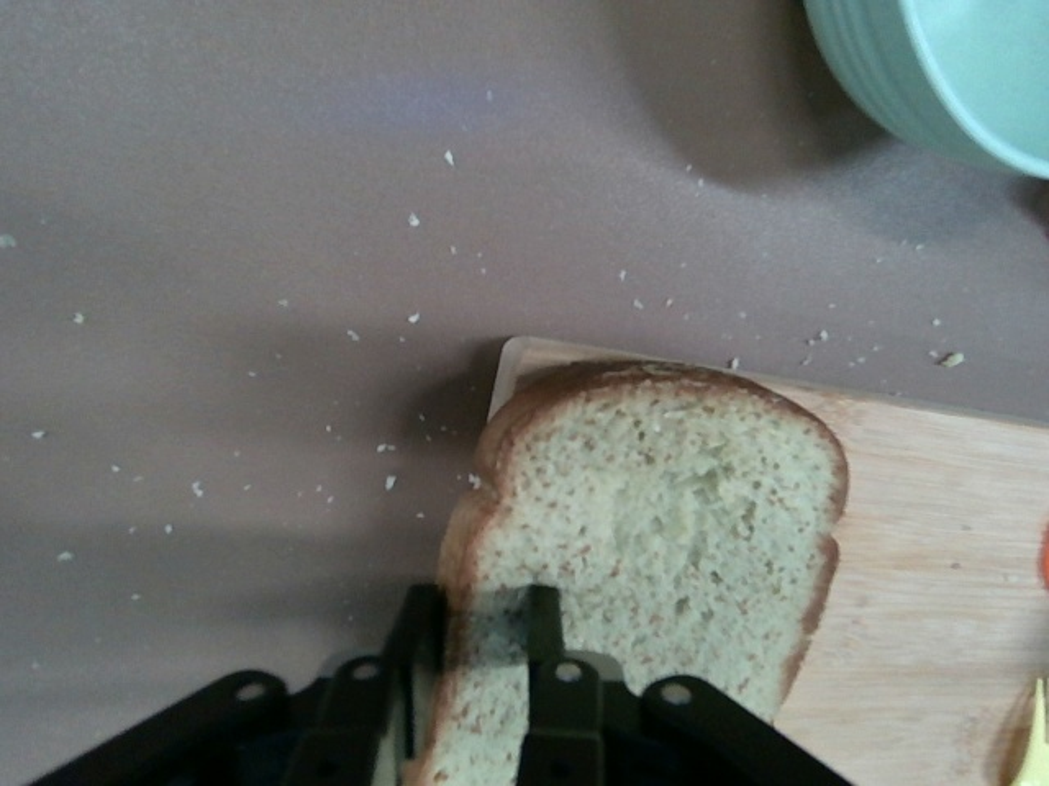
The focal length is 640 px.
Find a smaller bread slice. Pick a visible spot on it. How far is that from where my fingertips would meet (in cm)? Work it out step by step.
Where the fingertips would meet: pixel (486, 626), depth ≈ 16.4 cm
Smaller bread slice: pixel (667, 492), depth ≈ 15.4 cm
Ahead = object depth − fingertip depth = 15.4 − 16.4 = -1.0 cm
Right of the fingertips ≈ 4.5 cm
Down from the fingertips ≈ -3.6 cm
Total distance = √(ahead² + right² + down²) = √((-1.0)² + 4.5² + (-3.6)²) = 5.8 cm
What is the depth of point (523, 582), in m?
0.15
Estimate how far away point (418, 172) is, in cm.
15.0
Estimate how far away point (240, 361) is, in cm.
15.2
